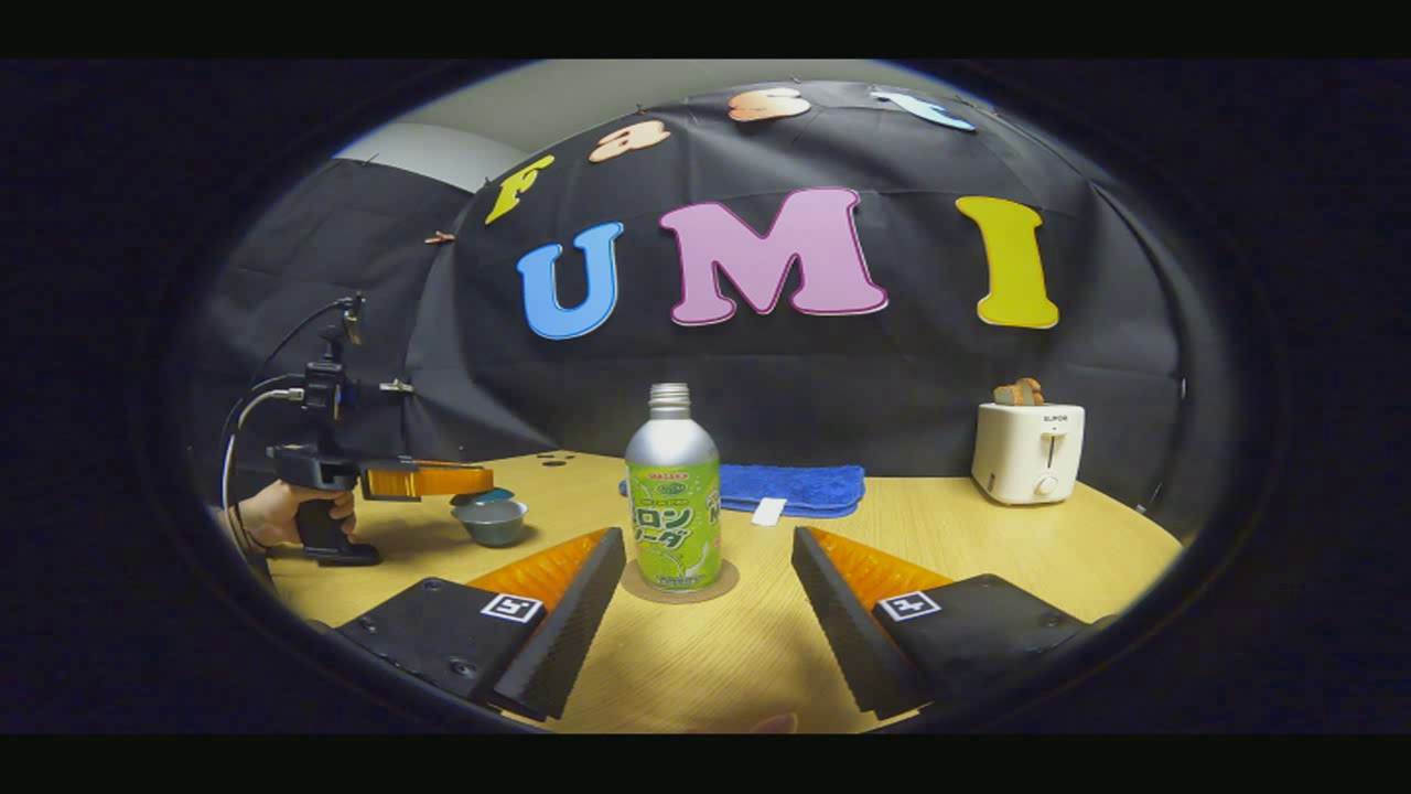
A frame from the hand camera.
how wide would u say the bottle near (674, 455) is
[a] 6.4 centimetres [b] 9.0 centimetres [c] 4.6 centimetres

a

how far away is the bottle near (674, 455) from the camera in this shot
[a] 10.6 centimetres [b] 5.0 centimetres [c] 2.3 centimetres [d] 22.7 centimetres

d

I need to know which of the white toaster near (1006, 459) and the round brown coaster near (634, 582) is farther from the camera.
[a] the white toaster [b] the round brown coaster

a

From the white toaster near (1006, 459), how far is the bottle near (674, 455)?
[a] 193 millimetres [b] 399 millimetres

b

